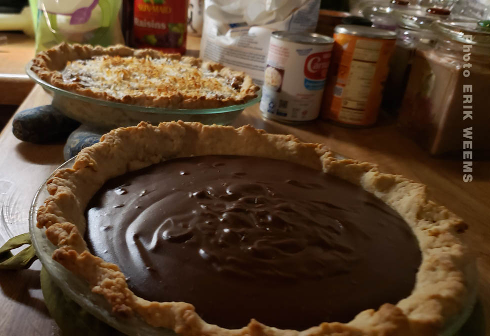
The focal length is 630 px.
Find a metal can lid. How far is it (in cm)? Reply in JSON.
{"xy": [365, 31], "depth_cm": 69.3}
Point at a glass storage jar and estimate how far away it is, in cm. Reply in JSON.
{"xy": [405, 53], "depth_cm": 74.9}
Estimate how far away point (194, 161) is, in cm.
54.4
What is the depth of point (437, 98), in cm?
66.6
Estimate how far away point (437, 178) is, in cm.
65.1
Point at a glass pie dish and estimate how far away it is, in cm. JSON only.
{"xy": [131, 111], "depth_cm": 61.1}
